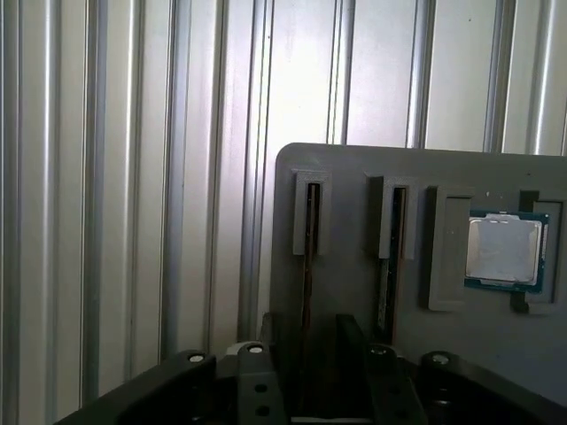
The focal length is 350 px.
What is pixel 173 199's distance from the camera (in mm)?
171

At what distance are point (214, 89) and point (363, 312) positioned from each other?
12.9 centimetres

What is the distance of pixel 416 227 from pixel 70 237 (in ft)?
0.55

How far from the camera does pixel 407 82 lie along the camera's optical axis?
0.17 m

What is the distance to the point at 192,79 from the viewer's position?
0.549 ft

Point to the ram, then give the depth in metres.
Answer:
[306,275], 0.165 metres

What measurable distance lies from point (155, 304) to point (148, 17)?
0.457ft

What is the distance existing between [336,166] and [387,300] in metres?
0.07

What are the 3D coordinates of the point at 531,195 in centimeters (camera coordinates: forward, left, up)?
(16.0, -11.4, 1.0)

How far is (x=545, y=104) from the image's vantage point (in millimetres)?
170

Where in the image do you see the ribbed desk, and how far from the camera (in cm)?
(134, 177), 17.0 cm

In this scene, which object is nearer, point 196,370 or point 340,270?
point 196,370

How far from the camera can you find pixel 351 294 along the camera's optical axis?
0.17 m

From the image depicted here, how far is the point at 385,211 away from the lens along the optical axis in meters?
0.14

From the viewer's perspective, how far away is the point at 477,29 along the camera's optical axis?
0.549 ft

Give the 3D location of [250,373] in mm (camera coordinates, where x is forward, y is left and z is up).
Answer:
(97, 9, -44)

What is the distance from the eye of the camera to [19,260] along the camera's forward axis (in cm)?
17.2

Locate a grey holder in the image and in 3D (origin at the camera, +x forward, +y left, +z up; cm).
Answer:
(354, 169), at (16.5, -3.3, 2.2)

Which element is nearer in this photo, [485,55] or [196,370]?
[196,370]
